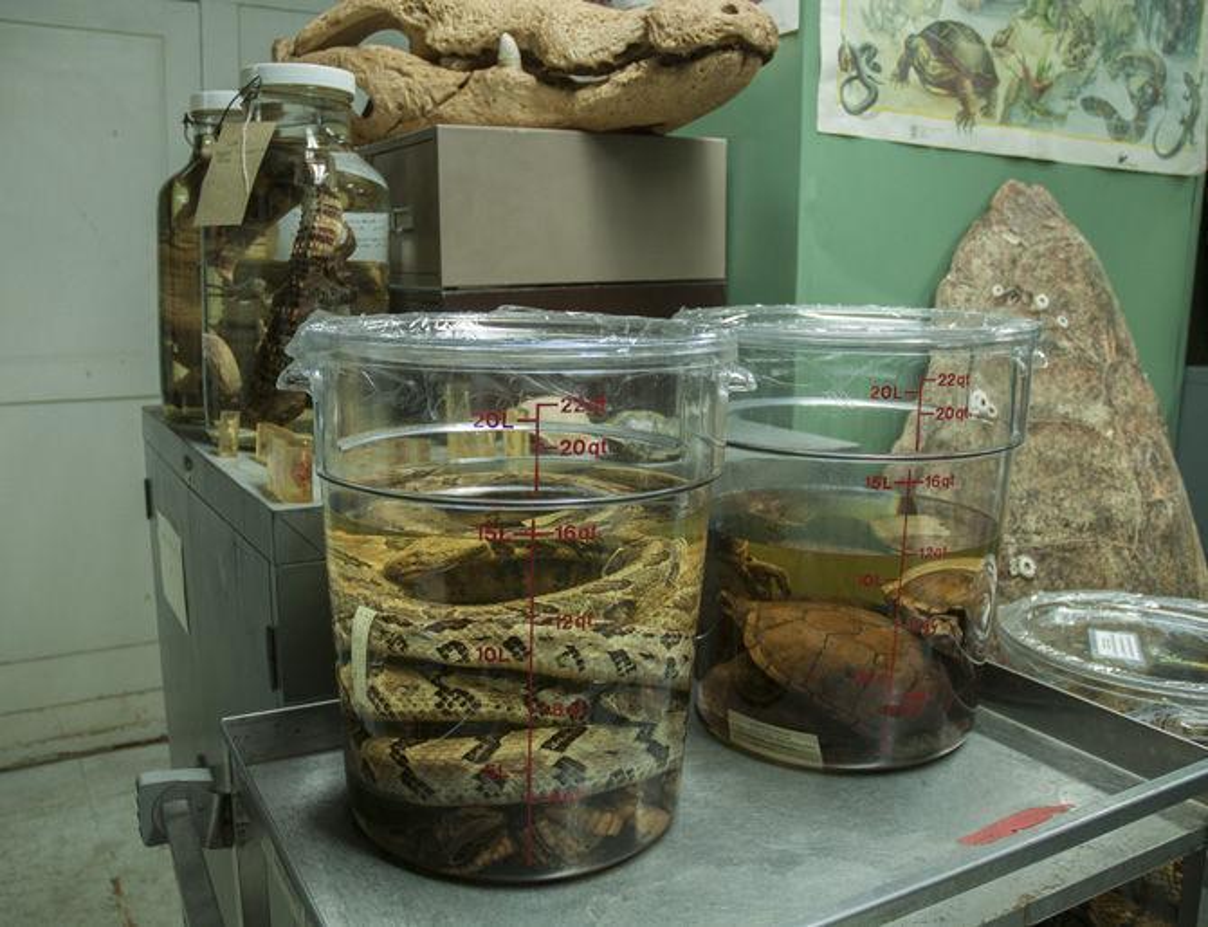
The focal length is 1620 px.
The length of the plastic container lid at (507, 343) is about 0.33 meters.
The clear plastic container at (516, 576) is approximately 0.27 meters in width.
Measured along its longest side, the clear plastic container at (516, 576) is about 0.41 meters.
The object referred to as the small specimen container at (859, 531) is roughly 0.39 meters long.
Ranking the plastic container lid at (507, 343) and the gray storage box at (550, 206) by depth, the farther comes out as the gray storage box.
